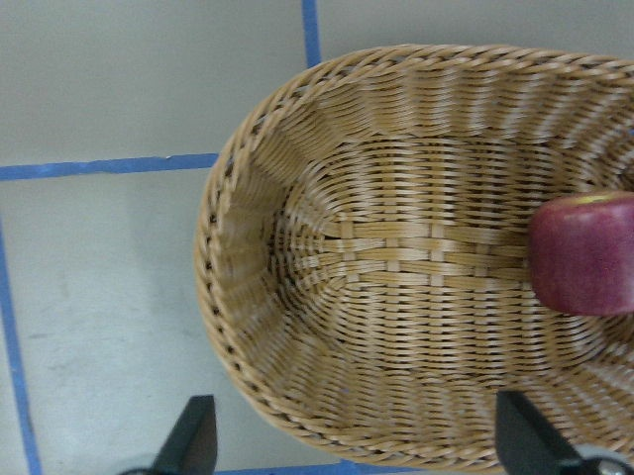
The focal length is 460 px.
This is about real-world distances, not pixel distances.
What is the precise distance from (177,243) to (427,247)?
17.5cm

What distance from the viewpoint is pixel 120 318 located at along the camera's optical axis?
0.333 metres

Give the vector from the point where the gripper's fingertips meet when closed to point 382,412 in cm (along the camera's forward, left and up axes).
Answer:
(13.2, -2.9, -5.3)

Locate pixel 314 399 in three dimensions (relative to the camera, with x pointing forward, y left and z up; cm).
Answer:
(28.1, 0.3, -9.9)

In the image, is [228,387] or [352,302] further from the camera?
[228,387]

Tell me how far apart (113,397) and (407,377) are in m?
0.216

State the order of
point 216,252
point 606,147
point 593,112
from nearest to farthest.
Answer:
point 216,252 → point 593,112 → point 606,147

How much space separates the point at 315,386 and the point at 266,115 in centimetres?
16.8

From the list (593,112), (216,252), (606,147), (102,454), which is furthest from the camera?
(102,454)

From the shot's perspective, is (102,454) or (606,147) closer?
(606,147)

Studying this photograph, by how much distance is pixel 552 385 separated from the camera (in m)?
0.322

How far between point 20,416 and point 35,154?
194 millimetres

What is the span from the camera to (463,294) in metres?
0.320

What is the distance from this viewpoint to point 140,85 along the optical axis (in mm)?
314

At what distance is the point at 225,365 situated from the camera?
0.260m

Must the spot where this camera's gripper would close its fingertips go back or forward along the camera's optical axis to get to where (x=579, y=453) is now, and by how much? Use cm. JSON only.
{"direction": "back", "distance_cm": 5.1}

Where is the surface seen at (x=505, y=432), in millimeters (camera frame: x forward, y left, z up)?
(138, -56, -59)

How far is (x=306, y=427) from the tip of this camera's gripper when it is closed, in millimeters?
117

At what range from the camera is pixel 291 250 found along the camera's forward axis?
0.314 meters

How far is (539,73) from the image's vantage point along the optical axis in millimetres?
263

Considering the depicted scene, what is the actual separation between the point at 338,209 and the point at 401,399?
0.133 meters

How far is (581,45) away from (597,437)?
0.854ft

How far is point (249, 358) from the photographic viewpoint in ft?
0.862

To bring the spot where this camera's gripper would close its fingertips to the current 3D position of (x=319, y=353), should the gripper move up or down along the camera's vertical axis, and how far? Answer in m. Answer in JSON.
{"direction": "down", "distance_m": 0.022}

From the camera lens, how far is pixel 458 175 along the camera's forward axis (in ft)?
1.036

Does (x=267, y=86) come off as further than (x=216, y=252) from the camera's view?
Yes

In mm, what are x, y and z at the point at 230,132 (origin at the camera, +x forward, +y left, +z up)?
(318, 61, 73)
